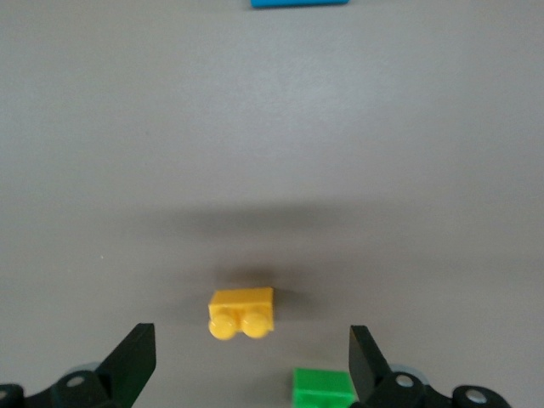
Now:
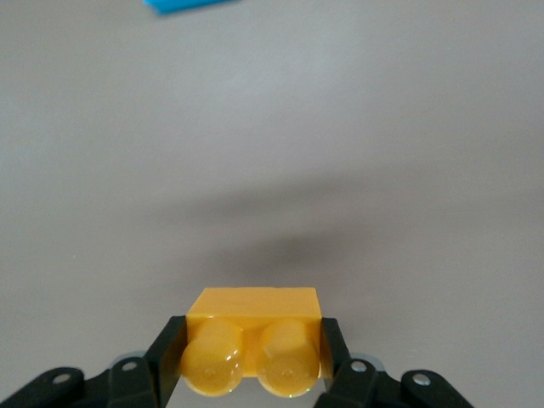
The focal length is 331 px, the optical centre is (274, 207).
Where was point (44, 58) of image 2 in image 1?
[119, 32]
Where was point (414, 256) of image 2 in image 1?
[484, 315]
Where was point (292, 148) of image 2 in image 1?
[373, 174]
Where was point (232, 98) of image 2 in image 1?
[317, 108]
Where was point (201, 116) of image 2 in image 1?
[278, 122]
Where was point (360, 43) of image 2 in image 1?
[468, 73]
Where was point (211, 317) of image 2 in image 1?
moved
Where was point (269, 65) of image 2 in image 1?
[364, 79]
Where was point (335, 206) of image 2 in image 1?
[407, 245]
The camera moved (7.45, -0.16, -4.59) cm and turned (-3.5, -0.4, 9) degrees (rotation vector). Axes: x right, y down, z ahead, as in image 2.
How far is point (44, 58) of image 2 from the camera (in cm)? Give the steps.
In image 1: (119, 32)
Lens distortion: small
Corrected for the turn = (119, 32) rotated by (3.5, 0.4, -9) degrees = (89, 33)
Parallax in x = 89 - 44 = 45 px
Pixels from centre = 89 - 274 = -185 px
Depth = (focal length * move right - pixels from centre * move ahead) / parallax = (331 * 7.45 - (-185) * (-4.59)) / 45 = (2465.95 - 849.15) / 45 = 1616.8 / 45 = 35.9 cm
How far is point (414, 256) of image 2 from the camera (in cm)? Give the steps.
In image 1: (484, 315)
Lens distortion: small
Corrected for the turn = (484, 315) rotated by (3.5, 0.4, -9) degrees = (497, 260)
Parallax in x = 497 - 414 = 83 px
Pixels from centre = 497 - 274 = 223 px
Depth = (focal length * move right - pixels from centre * move ahead) / parallax = (331 * 7.45 - 223 * (-4.59)) / 83 = (2465.95 - (-1023.57)) / 83 = 3489.52 / 83 = 42.0 cm
